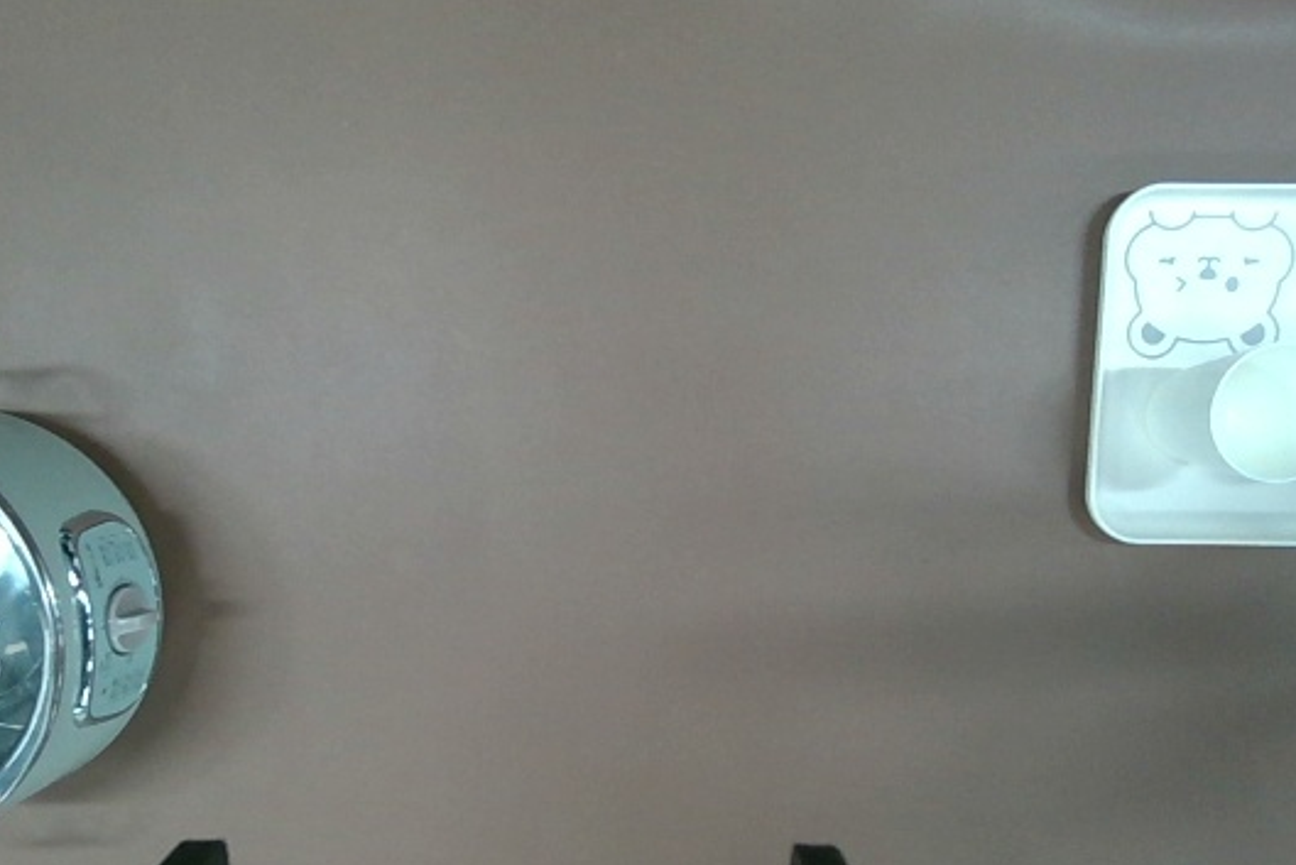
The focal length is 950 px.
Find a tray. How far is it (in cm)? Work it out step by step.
Location: (1147, 488)
Opposite edges: (1215, 185), (1215, 545)
Span in pixels = 545 - 185 = 360 px
Real span ~ 22.3 cm
Depth = focal length * real span / span in pixels = 950 * 22.3 / 360 = 58.8 cm
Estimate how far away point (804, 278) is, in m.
0.60
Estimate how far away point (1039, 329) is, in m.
0.60
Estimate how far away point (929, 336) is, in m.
0.60
